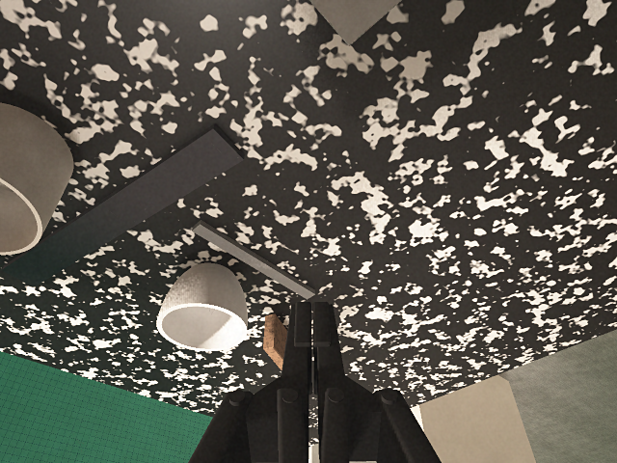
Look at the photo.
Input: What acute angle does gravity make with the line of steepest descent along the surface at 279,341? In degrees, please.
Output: 0
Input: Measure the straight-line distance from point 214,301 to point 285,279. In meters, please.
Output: 0.069
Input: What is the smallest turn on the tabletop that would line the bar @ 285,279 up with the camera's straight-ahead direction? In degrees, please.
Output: 44
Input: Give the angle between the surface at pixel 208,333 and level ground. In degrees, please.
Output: 83
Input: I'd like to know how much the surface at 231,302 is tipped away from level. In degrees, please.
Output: 86
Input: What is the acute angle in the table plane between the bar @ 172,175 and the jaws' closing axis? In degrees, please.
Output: 34
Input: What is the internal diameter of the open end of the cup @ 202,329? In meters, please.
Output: 0.061
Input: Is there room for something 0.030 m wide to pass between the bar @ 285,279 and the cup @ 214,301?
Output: No.
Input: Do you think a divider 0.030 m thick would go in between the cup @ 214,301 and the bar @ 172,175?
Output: Yes.
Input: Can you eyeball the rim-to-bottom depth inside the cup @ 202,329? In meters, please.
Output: 0.044
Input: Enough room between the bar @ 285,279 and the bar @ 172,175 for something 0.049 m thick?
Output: No.
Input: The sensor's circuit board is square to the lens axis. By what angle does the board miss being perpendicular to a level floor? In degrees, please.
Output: 44
